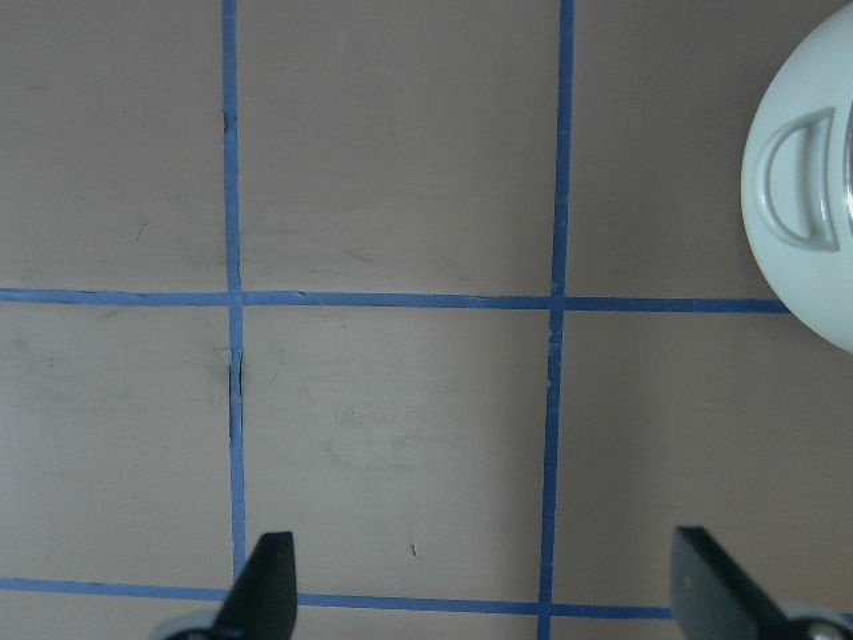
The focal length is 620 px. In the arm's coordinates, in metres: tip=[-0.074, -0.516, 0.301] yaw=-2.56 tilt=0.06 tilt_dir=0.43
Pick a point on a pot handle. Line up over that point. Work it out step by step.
Pot handle: pixel (800, 194)
Where the gripper would land: (471, 361)
Gap right in the picture ≈ 0.172 m
Gap up in the picture ≈ 0.107 m
Picture right, in the arm's axes = (cos(yaw), sin(yaw)) = (cos(-2.56), sin(-2.56)) = (-0.836, -0.549)
Picture up, in the arm's axes = (-sin(yaw), cos(yaw)) = (0.549, -0.836)
Move = gap right × picture right + gap up × picture up = 0.172 × (-0.836, -0.549) + 0.107 × (0.549, -0.836) = (-0.085, -0.184) m
New position = tip + move = (-0.074, -0.516) + (-0.085, -0.184) = (-0.159, -0.700) m
Distance to move = √((-0.085)² + (-0.184)²) = 0.203 m
Lined up before the move (within 0.02 m)? 0.203 ≥ 0.02, so no
